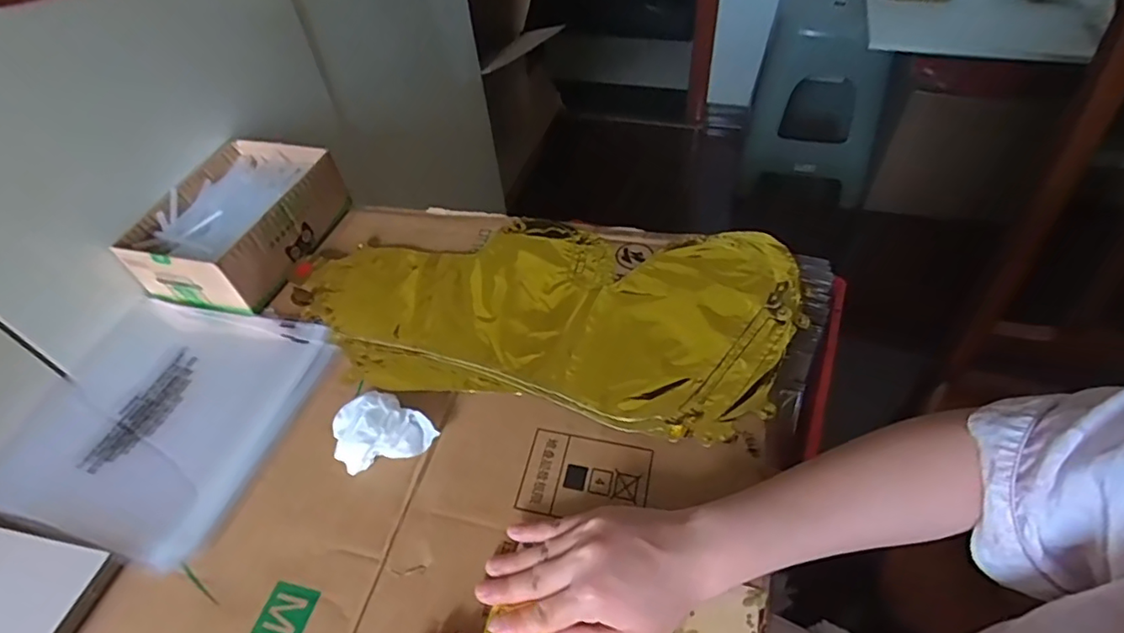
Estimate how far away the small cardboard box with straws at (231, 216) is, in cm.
59.4
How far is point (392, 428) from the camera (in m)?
0.42
